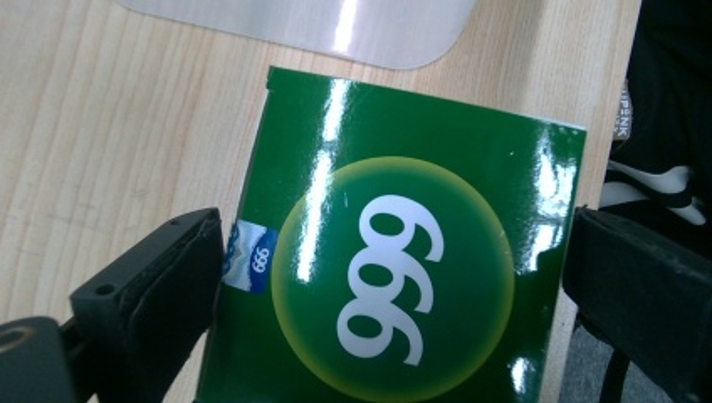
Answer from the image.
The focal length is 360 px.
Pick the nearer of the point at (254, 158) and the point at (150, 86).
The point at (254, 158)

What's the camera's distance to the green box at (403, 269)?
3.2 in

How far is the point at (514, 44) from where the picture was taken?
6.2 in

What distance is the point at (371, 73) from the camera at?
6.4 in

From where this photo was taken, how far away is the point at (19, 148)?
6.6 in

